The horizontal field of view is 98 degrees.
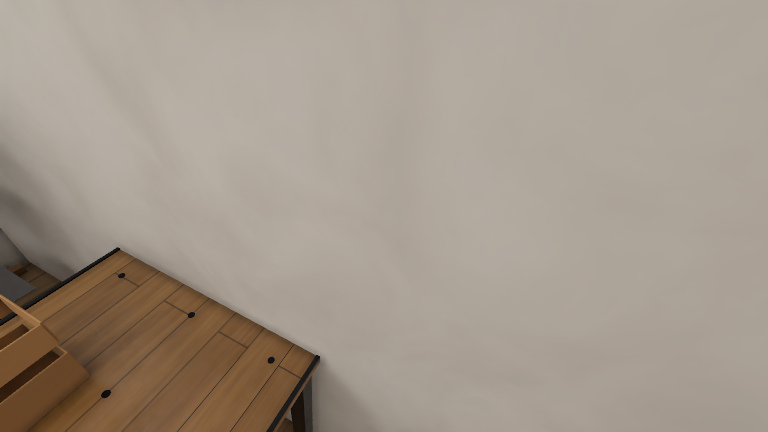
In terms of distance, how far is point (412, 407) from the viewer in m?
1.00

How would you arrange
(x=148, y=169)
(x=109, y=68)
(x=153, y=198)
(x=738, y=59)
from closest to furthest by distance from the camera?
(x=738, y=59), (x=109, y=68), (x=148, y=169), (x=153, y=198)

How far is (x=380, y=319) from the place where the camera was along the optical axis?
80.8 cm

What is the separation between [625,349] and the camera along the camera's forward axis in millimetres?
552

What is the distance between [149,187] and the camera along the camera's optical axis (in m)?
0.92

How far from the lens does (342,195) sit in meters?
0.63

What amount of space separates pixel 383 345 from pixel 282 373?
1.246 feet

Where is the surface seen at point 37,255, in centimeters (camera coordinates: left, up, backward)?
(201.2, -22.9, -193.3)

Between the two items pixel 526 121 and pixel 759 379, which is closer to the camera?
pixel 526 121

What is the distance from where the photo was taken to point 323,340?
1.00 meters

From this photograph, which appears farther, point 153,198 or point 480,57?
point 153,198

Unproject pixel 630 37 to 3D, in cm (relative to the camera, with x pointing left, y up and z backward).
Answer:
(-24.7, 17.9, -33.3)

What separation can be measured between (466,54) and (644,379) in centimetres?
61.3

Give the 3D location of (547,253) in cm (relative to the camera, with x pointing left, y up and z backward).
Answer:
(-25.1, -5.8, -51.2)

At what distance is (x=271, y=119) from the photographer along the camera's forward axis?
1.947ft

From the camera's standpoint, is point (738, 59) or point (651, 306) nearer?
point (738, 59)

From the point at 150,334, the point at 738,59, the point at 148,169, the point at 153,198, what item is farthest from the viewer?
the point at 150,334

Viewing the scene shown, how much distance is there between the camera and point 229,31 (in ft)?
1.73

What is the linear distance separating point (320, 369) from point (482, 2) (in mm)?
1127

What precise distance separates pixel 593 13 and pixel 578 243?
29.3 cm

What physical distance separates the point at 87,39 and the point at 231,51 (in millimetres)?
390

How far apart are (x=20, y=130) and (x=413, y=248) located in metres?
1.33

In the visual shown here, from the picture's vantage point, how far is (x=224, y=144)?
68.5 centimetres
